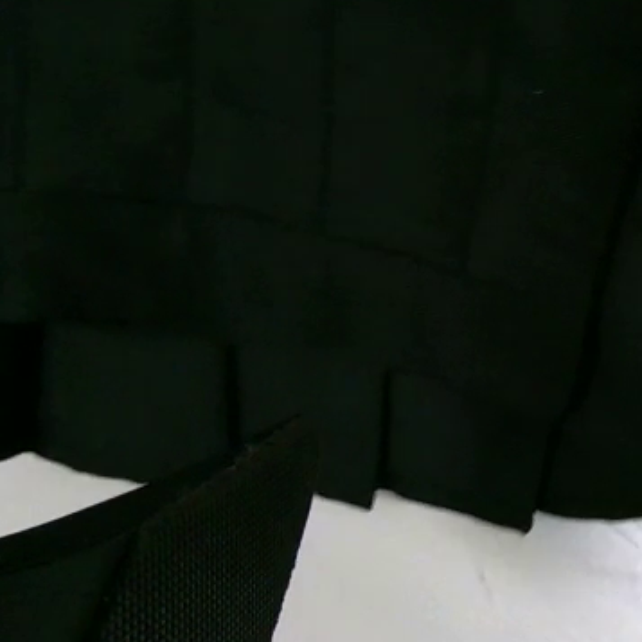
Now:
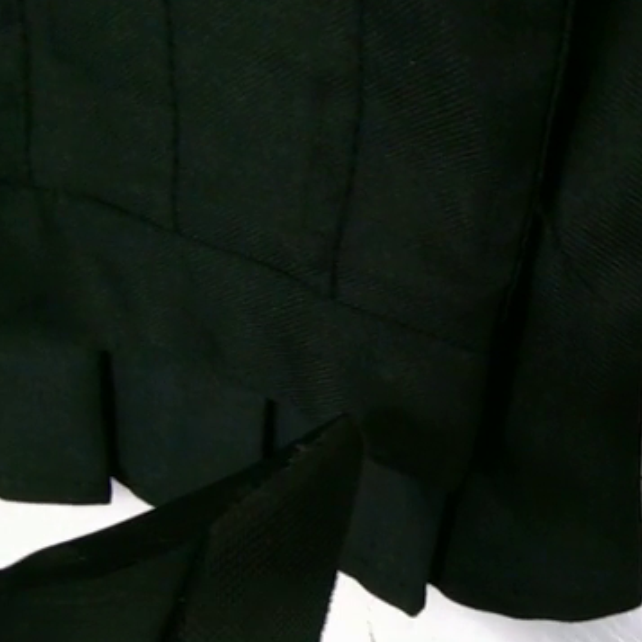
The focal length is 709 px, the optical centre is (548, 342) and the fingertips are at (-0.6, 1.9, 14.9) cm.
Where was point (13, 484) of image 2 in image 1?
[143, 466]
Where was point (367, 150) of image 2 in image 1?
[495, 159]
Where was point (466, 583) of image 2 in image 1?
[568, 500]
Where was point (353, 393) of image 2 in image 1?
[472, 352]
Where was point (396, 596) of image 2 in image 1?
[510, 519]
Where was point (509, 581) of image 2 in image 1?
[603, 493]
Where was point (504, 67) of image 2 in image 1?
[601, 94]
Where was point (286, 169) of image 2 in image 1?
[424, 178]
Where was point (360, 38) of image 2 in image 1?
[495, 76]
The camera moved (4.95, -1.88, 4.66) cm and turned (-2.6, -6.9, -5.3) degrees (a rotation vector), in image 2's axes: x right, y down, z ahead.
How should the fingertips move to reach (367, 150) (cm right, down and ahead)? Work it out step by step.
Match in image 1: (495, 159)
Lens distortion: small
Corrected for the turn = (495, 159) rotated by (2.6, 6.9, 5.3) degrees = (599, 124)
Shift in x = 599 − 367 = 232 px
Pixels from centre = 599 − 548 = 51 px
Depth = (focal length × move right − pixels from centre × move ahead) ÷ shift = (709 × 4.95 − 51 × 4.66) ÷ 232 = (3509.55 − 237.66) ÷ 232 = 3271.89 ÷ 232 = 14.1 cm
Right of the camera = (x − centre x) × depth ÷ focal length = (367 − 548) × 14.1 ÷ 709 = -3.6 cm
Down from the camera = (y − centre y) × depth ÷ focal length = (150 − 342) × 14.1 ÷ 709 = -3.8 cm
Offset = (right, down, depth) − fingertips = (-3.6, -3.8, 14.1) − (-0.6, 1.9, 14.9) = (-3.0, -5.7, -0.8) cm
If I closed now, would that point be between the fingertips? no
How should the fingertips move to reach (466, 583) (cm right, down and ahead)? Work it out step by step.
Match in image 1: (568, 500)
Lens distortion: small
Corrected for the turn = (568, 500) rotated by (2.6, 6.9, 5.3) degrees = (640, 473)
Shift in x = 640 − 466 = 174 px
Pixels from centre = 640 − 548 = 92 px
Depth = (focal length × move right − pixels from centre × move ahead) ÷ shift = (709 × 4.95 − 92 × 4.66) ÷ 174 = (3509.55 − 428.72) ÷ 174 = 3080.83 ÷ 174 = 17.7 cm
Right of the camera = (x − centre x) × depth ÷ focal length = (466 − 548) × 17.7 ÷ 709 = -2.0 cm
Down from the camera = (y − centre y) × depth ÷ focal length = (583 − 342) × 17.7 ÷ 709 = 6.0 cm
Offset = (right, down, depth) − fingertips = (-2.0, 6.0, 17.7) − (-0.6, 1.9, 14.9) = (-1.4, 4.1, 2.8) cm
If I closed now, would that point be between the fingertips? no
